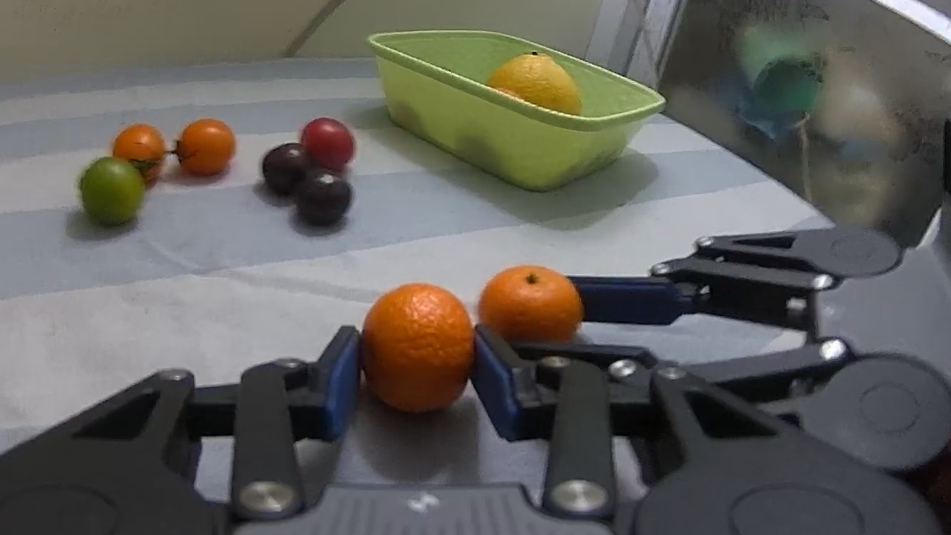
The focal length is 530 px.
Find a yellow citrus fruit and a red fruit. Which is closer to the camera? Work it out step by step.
Yellow citrus fruit: at (538, 83), depth ≈ 31.8 cm
Red fruit: at (327, 143), depth ≈ 26.2 cm
Comparison: 26.2 < 31.8
Closer to the camera: red fruit
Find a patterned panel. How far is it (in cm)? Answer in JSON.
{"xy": [837, 12], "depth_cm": 43.0}
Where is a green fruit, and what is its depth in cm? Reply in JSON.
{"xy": [112, 191], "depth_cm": 19.1}
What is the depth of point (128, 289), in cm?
17.3
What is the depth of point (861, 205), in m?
0.461
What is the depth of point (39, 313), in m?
0.151
